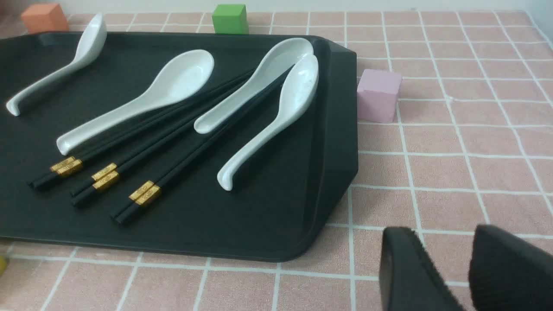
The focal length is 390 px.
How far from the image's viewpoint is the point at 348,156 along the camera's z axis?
31.2 cm

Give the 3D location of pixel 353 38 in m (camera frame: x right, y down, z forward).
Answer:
(0.105, -0.166, 0.537)

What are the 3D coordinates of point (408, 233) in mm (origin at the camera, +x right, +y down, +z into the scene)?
(38, 21, 112)

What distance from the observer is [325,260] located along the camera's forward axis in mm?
294

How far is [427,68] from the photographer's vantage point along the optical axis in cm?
47.3

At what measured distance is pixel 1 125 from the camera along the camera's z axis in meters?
0.420

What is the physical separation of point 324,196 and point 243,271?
0.082 metres

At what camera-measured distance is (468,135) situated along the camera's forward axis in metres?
0.384

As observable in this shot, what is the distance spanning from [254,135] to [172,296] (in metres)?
0.175

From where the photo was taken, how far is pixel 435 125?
39.8cm

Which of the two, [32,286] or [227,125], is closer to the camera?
[32,286]

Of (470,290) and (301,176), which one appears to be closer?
(470,290)

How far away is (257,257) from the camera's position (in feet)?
0.933

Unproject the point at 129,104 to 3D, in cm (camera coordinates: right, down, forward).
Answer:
(-15.4, -5.7, 41.2)

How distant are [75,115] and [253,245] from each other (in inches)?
10.19

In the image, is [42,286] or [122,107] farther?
[122,107]

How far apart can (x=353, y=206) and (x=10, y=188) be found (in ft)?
1.006

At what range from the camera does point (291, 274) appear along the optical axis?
0.943ft

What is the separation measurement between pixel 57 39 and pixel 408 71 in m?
0.455

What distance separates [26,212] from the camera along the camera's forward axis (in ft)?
1.101

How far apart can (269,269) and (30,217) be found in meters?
0.209

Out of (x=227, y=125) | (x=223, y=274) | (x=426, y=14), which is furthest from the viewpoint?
(x=426, y=14)

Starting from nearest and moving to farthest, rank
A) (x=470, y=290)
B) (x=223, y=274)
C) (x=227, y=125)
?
(x=470, y=290) < (x=223, y=274) < (x=227, y=125)
